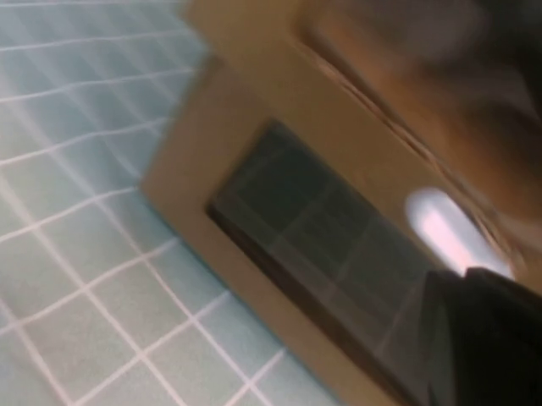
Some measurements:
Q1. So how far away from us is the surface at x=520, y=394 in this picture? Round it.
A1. The depth of the surface at x=520, y=394 is 7 centimeters.

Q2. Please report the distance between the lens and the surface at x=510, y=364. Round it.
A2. From the viewpoint of this photo, the surface at x=510, y=364 is 8 centimeters away.

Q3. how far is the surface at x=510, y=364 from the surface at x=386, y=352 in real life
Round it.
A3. The Euclidean distance from the surface at x=386, y=352 to the surface at x=510, y=364 measures 26 centimeters.

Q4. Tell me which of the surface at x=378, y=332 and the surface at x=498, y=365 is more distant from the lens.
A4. Of the surface at x=378, y=332 and the surface at x=498, y=365, the more distant from the viewpoint is the surface at x=378, y=332.

